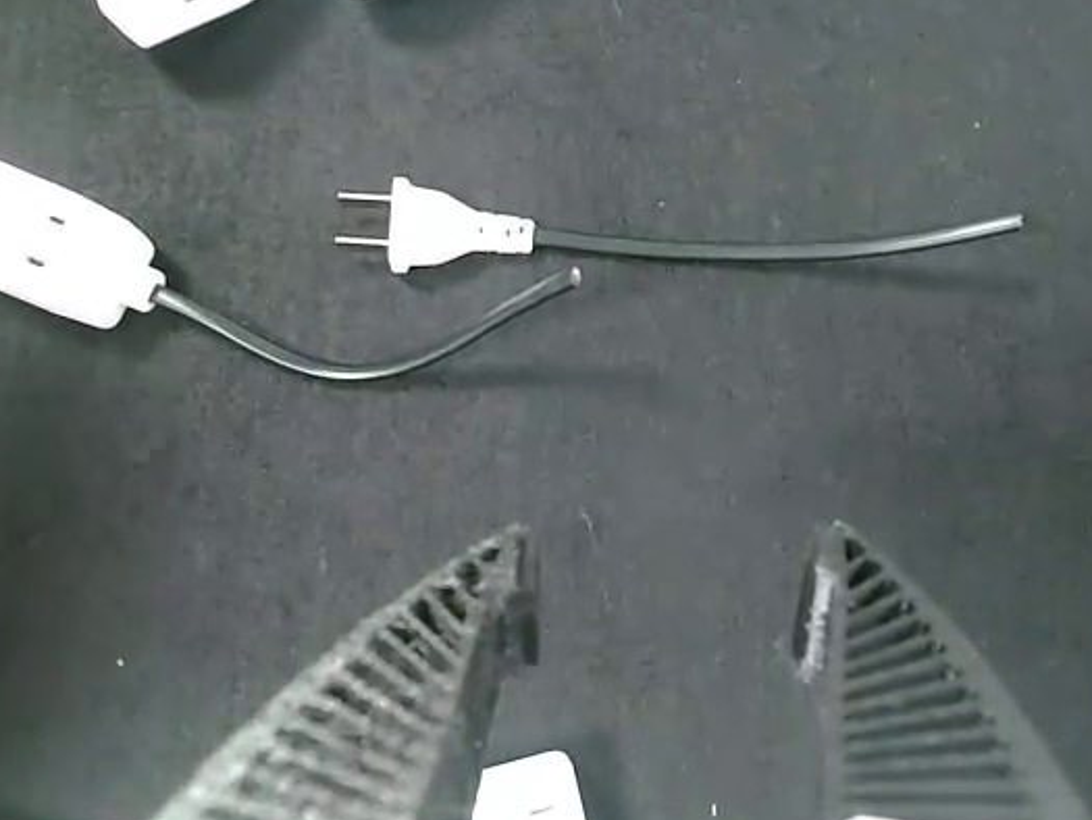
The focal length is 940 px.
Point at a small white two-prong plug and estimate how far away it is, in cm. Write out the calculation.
Pixel: (437, 229)
Opposite edges: (421, 264), (444, 195)
Apparent size = √((444 - 421)² + (264 - 195)²) = 73 px
True size ≈ 1.9 cm
Depth = focal length · true size / apparent size = 940 · 1.9 / 73 = 24.5 cm
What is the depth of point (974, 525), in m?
0.249
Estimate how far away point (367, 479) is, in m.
0.247
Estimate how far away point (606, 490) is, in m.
0.248
